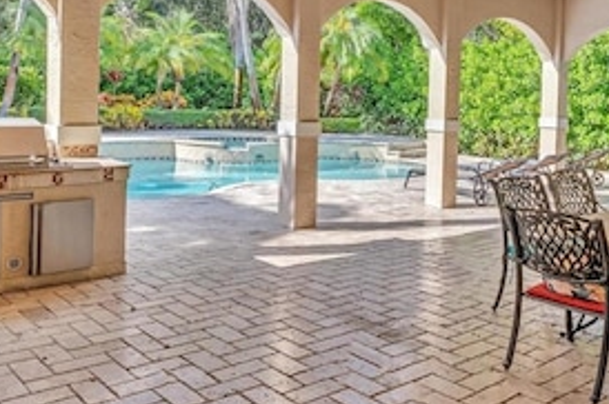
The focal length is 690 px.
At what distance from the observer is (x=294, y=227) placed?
7306mm

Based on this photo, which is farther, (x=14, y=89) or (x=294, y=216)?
(x=14, y=89)

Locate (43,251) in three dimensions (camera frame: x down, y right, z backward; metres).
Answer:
(0.31, -1.80, -5.15)

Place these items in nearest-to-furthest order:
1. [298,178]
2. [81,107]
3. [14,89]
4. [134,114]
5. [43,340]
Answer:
[43,340] < [81,107] < [298,178] < [14,89] < [134,114]

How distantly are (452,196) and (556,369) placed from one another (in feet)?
17.2

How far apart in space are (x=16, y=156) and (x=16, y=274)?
2.65ft

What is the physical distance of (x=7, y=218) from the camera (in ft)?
16.5

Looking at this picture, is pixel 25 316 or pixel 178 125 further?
pixel 178 125

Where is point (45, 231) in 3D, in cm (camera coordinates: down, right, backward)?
(18, -179, -513)

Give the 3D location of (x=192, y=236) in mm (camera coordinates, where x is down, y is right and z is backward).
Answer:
(290, -1037, -6807)

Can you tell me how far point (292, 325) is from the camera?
437 cm

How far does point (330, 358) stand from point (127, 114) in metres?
15.2

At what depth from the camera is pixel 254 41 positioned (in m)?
21.1

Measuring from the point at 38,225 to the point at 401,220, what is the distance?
157 inches

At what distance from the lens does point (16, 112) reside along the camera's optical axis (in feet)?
49.1

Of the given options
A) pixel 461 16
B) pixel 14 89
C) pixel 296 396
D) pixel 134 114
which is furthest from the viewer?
pixel 134 114

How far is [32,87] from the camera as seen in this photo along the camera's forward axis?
49.6 feet

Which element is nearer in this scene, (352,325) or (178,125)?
(352,325)

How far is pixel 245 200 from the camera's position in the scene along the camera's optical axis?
889 centimetres

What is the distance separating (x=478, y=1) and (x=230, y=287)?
18.7 feet

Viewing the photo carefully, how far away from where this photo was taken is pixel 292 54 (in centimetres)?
724

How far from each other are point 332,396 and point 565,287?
139cm

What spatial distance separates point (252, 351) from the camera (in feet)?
13.0
